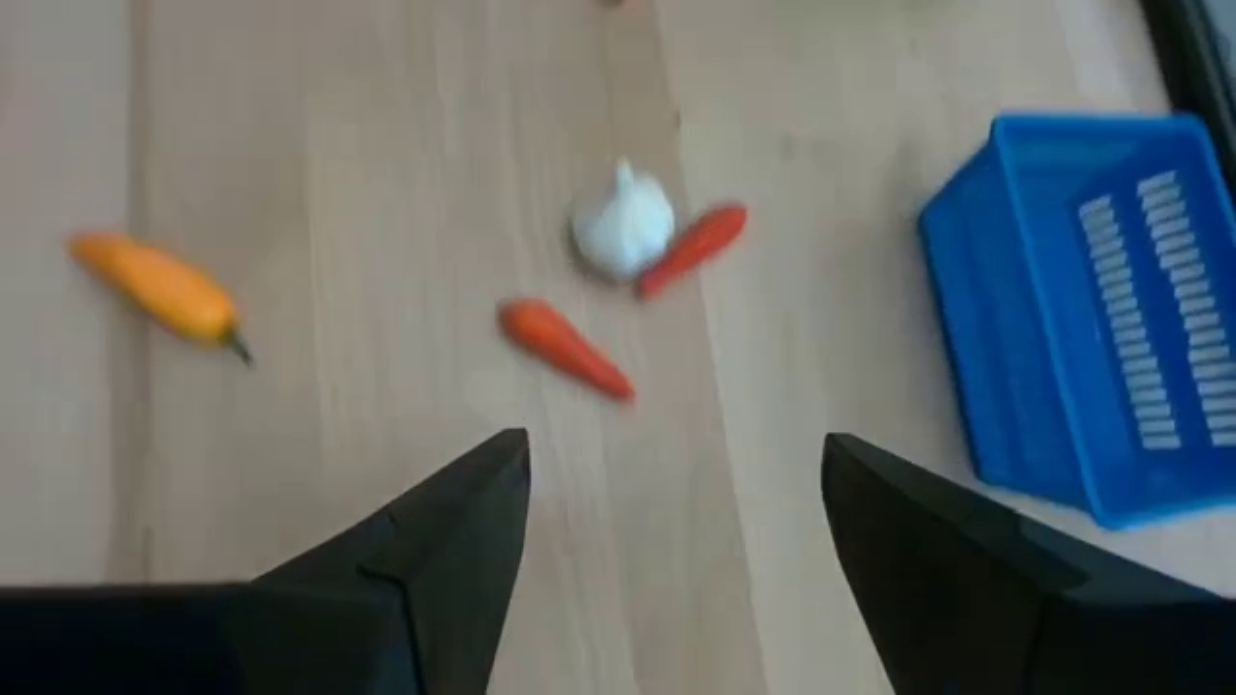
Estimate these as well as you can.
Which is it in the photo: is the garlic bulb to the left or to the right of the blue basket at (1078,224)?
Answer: left
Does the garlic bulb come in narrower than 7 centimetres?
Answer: yes
